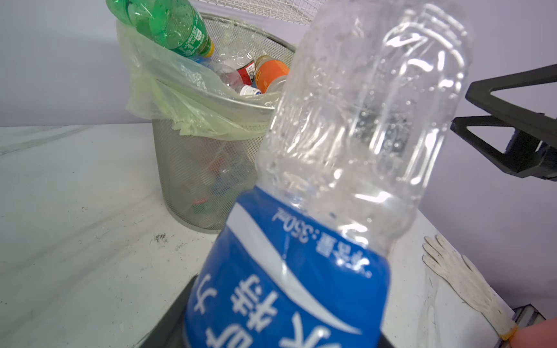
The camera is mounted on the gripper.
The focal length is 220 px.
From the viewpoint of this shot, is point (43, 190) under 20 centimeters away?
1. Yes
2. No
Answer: 2
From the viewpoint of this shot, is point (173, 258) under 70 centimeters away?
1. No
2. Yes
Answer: 2
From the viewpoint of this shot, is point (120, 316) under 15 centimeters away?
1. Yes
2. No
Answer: 2
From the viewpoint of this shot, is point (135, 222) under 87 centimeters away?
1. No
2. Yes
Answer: 2
